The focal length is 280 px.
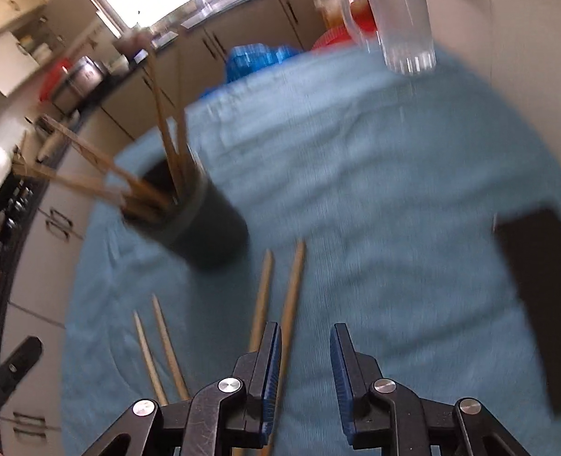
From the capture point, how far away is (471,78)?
278 millimetres

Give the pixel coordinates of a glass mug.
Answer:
(405,26)

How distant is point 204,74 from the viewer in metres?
1.254

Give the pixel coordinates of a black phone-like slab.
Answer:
[557, 308]

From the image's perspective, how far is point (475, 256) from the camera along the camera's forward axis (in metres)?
0.180

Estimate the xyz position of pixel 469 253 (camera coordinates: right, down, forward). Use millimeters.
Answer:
(145, 17, 183)

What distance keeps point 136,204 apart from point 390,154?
0.796 ft

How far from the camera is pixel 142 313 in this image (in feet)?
0.949

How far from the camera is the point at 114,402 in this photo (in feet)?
0.797

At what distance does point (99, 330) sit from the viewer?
1.015 feet

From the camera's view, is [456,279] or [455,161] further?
[455,161]

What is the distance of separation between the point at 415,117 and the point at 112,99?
1.581m

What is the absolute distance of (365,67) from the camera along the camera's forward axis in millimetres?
368

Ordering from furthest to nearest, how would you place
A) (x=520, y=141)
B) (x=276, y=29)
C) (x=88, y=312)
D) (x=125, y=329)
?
(x=276, y=29) > (x=88, y=312) > (x=125, y=329) > (x=520, y=141)

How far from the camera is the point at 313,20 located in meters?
1.065

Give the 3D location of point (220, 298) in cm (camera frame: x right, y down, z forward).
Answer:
(-5.7, 6.5, 25.6)

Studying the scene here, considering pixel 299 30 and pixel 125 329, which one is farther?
pixel 299 30

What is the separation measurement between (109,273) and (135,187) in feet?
0.679

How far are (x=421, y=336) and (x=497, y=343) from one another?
58 mm
